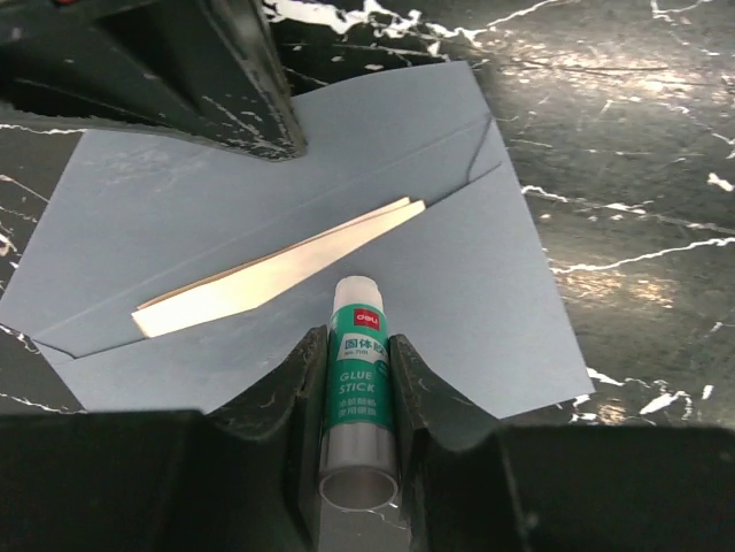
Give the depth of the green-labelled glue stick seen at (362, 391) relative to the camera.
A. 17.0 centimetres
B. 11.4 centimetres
B.
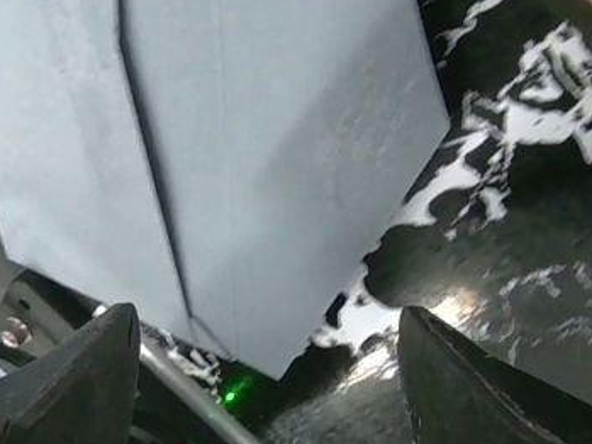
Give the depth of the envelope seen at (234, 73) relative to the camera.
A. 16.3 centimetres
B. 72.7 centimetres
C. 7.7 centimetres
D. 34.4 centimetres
A.
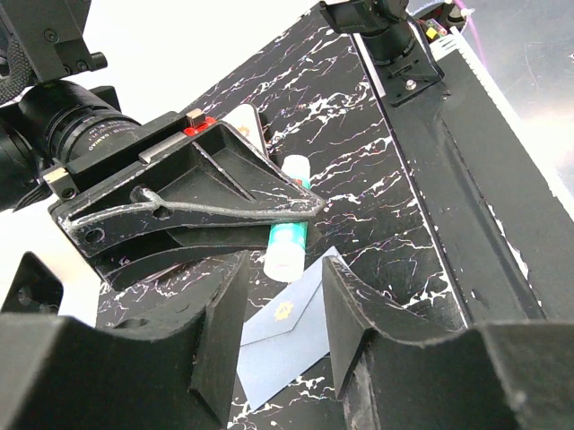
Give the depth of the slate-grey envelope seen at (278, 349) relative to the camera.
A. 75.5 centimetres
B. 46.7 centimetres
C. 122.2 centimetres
B.
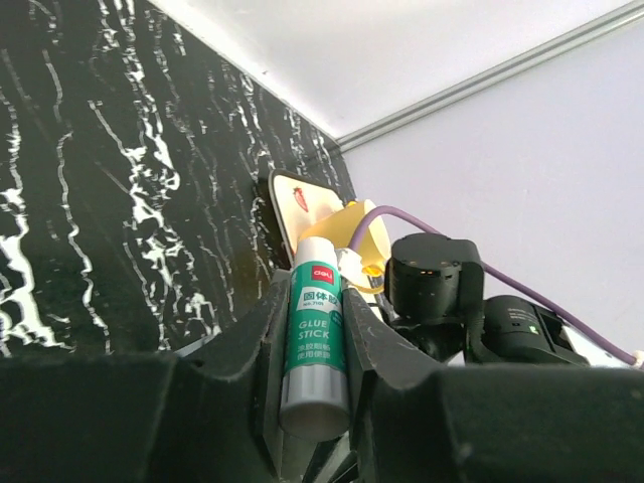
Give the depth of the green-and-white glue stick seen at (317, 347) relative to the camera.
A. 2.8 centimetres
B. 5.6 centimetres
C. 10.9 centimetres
C.
